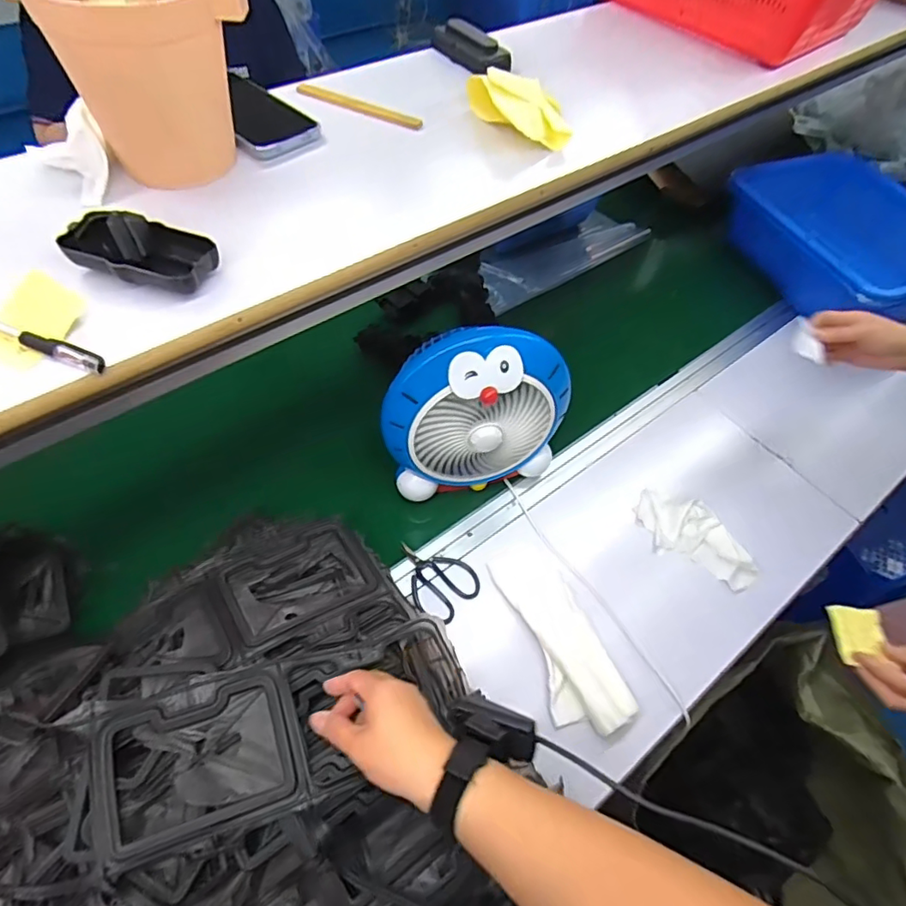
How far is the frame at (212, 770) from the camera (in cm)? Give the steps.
Edges: (90, 809), (300, 732)
Actual size ≈ 19.6 cm
Apparent size = √((300 − 90)² + (809 − 732)²) = 224 px
Focal length ≈ 560 px
Depth = focal length × actual size ÷ apparent size = 560 × 19.6 ÷ 224 = 49.0 cm
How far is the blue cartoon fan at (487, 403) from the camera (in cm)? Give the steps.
Edges: (380, 414), (566, 414)
Actual size ≈ 23.6 cm
Apparent size = 566 − 380 = 186 px
Depth = focal length × actual size ÷ apparent size = 560 × 23.6 ÷ 186 = 71.1 cm
